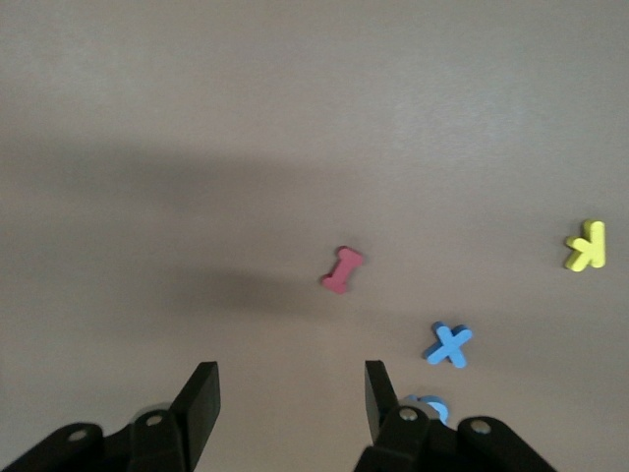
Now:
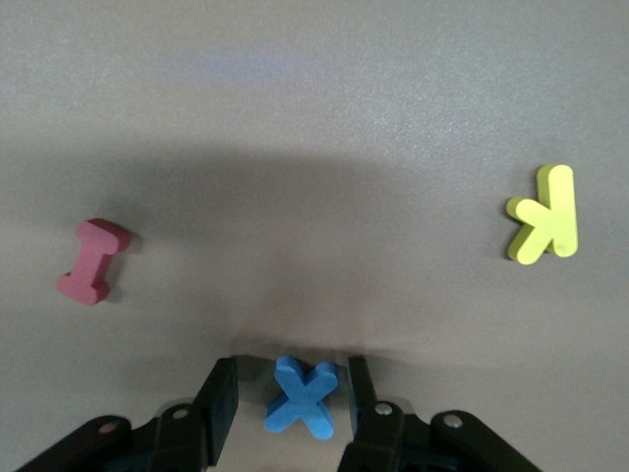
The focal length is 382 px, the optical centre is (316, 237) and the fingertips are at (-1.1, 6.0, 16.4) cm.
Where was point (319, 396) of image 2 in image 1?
[460, 343]
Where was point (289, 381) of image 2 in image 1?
[444, 334]
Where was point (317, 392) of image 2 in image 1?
[459, 341]
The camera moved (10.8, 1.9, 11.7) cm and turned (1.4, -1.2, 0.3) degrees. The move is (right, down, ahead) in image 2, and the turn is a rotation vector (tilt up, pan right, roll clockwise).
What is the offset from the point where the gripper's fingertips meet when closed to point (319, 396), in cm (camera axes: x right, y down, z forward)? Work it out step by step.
In image 1: (460, 343)
Lens distortion: small
Without the rotation = (460, 343) rotated by (-1.4, 1.2, -0.3) degrees = (471, 353)
Shift in x = 471 − 319 = 152 px
Pixels from centre = 471 − 316 = 155 px
Depth = (focal length × move right − pixels from centre × move ahead) / shift = (382 × 10.8 − 155 × 11.7) / 152 = (4125.6 − 1813.5) / 152 = 2312.1 / 152 = 15.2 cm
Right of the camera = (x − centre x) × depth / focal length = (319 − 316) × 15.2 / 382 = 0.1 cm
Down from the camera = (y − centre y) × depth / focal length = (396 − 237) × 15.2 / 382 = 6.3 cm
From the fingertips = (right, down, depth) − fingertips = (0.1, 6.3, 15.2) − (-1.1, 6.0, 16.4) = (1.2, 0.3, -1.2) cm
Between the fingers? yes
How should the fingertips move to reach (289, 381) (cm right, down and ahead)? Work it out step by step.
In image 1: (444, 334)
Lens distortion: small
Without the rotation = (444, 334) rotated by (-1.4, 1.2, -0.3) degrees = (454, 344)
Shift in x = 454 − 289 = 165 px
Pixels from centre = 454 − 316 = 138 px
Depth = (focal length × move right − pixels from centre × move ahead) / shift = (382 × 10.8 − 138 × 11.7) / 165 = (4125.6 − 1614.6) / 165 = 2511 / 165 = 15.2 cm
Right of the camera = (x − centre x) × depth / focal length = (289 − 316) × 15.2 / 382 = -1.1 cm
Down from the camera = (y − centre y) × depth / focal length = (381 − 237) × 15.2 / 382 = 5.7 cm
From the fingertips = (right, down, depth) − fingertips = (-1.1, 5.7, 15.2) − (-1.1, 6.0, 16.4) = (0.0, -0.3, -1.2) cm
Between the fingers? yes
